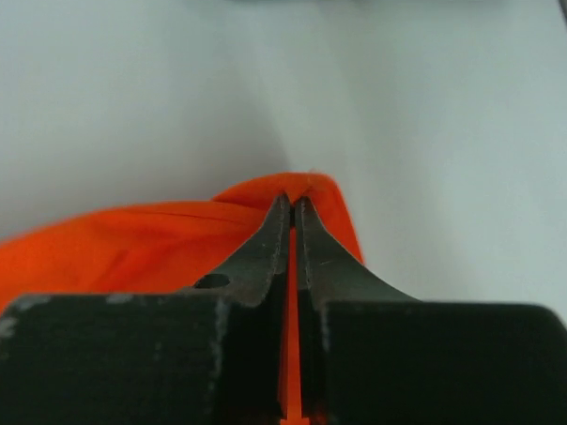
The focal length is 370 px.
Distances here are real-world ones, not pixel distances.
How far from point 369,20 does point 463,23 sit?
9.1 centimetres

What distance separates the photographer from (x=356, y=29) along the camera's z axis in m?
0.36

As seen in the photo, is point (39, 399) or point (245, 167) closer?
point (39, 399)

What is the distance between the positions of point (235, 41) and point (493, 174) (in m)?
0.28

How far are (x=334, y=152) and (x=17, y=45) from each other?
358 mm

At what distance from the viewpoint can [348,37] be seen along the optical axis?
1.181ft

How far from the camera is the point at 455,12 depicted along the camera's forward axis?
1.154 feet

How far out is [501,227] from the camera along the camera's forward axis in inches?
12.70

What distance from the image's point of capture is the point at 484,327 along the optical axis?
42 mm

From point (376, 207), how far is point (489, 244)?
105mm

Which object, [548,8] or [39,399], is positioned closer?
[39,399]

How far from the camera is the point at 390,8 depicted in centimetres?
35.9

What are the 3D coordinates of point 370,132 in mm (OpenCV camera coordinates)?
(82, -75, 346)

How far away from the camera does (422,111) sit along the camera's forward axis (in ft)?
1.13

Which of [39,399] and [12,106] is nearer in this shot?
[39,399]

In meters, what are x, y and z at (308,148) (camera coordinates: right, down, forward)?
(0.024, -0.061, 0.349)

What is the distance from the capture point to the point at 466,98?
0.34 meters

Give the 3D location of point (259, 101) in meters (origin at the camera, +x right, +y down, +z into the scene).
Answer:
(-0.023, -0.108, 0.360)

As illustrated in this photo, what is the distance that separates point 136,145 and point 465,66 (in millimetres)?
329

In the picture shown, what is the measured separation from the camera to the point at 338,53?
1.177 feet

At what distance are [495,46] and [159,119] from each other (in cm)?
33.5
